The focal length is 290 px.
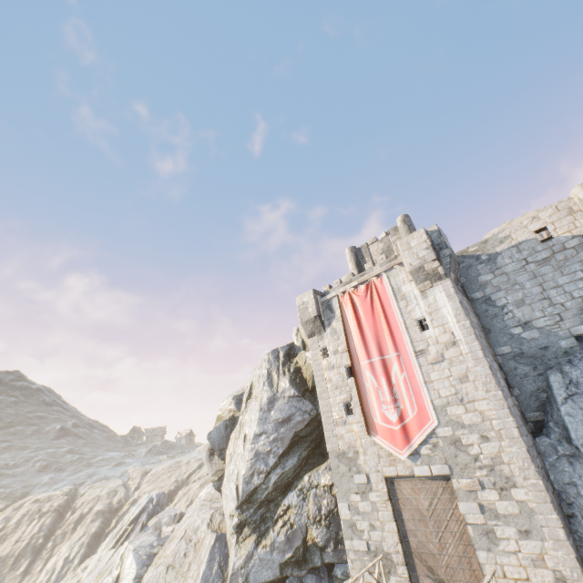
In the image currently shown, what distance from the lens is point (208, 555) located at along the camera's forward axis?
20234 millimetres

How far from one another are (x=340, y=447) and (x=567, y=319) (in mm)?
12234

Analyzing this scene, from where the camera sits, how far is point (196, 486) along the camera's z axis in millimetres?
44000

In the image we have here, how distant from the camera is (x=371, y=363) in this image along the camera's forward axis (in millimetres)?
15219

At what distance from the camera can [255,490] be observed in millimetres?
18344

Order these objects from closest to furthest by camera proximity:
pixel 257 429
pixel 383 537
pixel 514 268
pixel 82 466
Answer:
pixel 383 537 → pixel 514 268 → pixel 257 429 → pixel 82 466

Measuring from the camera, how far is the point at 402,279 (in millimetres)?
15492

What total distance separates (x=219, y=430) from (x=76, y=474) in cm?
5640

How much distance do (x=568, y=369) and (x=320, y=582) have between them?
16595 millimetres

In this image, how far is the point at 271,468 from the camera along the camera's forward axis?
725 inches

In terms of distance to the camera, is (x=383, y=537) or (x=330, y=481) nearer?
(x=383, y=537)

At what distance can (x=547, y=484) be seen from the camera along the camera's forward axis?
10.4m

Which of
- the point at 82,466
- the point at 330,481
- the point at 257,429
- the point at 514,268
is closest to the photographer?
the point at 514,268

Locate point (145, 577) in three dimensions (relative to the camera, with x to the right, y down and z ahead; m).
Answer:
(-11.31, 22.09, 22.55)

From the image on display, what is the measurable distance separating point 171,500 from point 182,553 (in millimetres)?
26549

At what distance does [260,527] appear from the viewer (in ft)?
58.3

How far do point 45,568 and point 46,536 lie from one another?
20.6 ft

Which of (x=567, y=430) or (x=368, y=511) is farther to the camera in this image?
(x=368, y=511)

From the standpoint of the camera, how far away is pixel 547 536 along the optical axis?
31.9 feet

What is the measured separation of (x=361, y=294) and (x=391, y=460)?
8.34m

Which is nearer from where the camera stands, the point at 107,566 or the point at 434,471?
the point at 434,471

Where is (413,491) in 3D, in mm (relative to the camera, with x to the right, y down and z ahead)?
(5381, 8848, 12898)

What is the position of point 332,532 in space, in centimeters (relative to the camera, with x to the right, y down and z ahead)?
(228, 1323, 1600)
